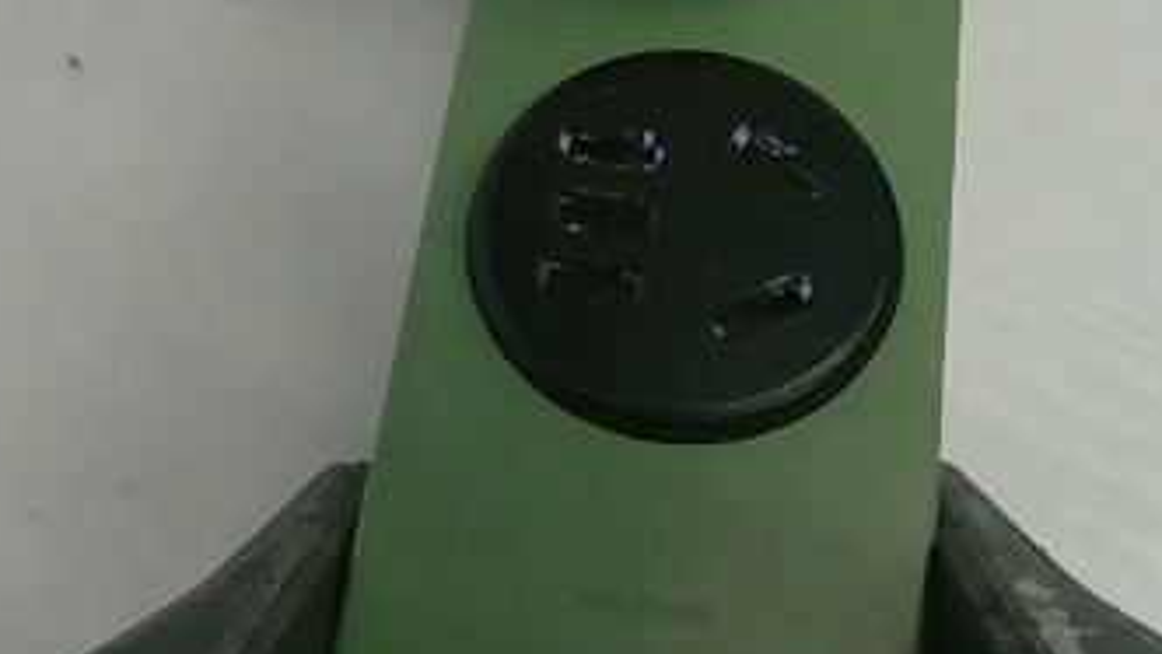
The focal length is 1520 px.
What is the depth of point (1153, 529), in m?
0.16
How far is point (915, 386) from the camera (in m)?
0.12
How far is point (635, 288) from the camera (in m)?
0.12
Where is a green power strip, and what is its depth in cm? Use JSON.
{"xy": [628, 645], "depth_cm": 11.3}
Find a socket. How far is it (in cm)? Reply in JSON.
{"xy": [680, 208], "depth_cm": 12.6}
